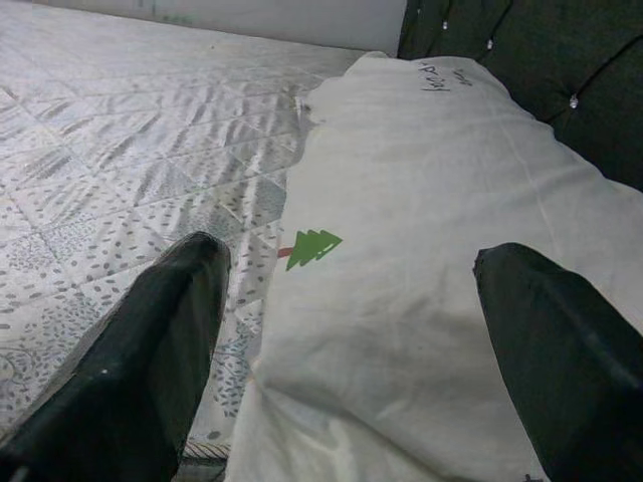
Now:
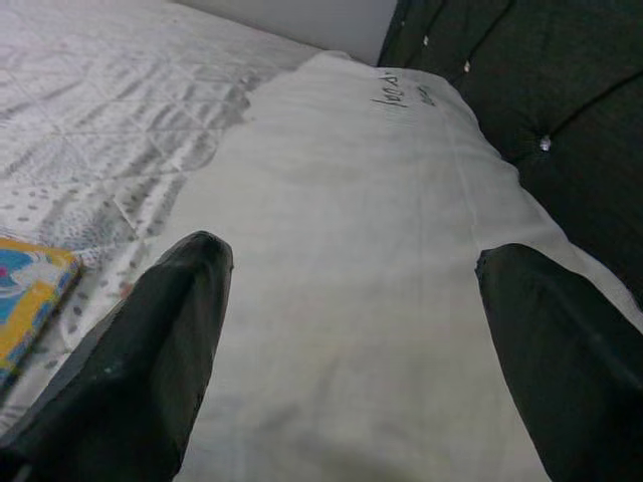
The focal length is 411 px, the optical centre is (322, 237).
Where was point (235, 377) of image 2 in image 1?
[380, 288]
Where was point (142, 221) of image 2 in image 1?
[246, 216]
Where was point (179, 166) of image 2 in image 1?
[258, 170]
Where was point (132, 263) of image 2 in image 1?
[250, 247]
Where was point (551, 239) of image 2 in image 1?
[586, 174]
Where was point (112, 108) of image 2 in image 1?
[191, 132]
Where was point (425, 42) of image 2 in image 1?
[445, 27]
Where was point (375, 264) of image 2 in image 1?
[458, 206]
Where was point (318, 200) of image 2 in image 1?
[404, 170]
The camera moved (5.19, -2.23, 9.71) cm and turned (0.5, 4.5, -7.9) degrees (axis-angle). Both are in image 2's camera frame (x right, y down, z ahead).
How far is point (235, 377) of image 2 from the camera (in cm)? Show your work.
Same point in image 1: (380, 288)
Lens distortion: small
With the camera's turn undone = (380, 288) rotated by (-0.5, -4.5, 7.9) degrees = (340, 296)
Shift in x = 340 - 235 = 105 px
Pixels from centre = 340 - 322 = 18 px
Depth = (focal length * move right - pixels from centre * move ahead) / shift = (411 * 5.19 - 18 * 9.71) / 105 = (2133.09 - 174.78) / 105 = 1958.31 / 105 = 18.7 cm
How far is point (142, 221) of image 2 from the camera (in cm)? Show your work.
Same point in image 1: (246, 216)
Lens distortion: small
With the camera's turn undone = (246, 216) rotated by (-0.5, -4.5, 7.9) degrees = (216, 207)
Shift in x = 216 - 142 = 74 px
Pixels from centre = 216 - 322 = -106 px
Depth = (focal length * move right - pixels from centre * move ahead) / shift = (411 * 5.19 - (-106) * 9.71) / 74 = (2133.09 - (-1029.26)) / 74 = 3162.35 / 74 = 42.7 cm
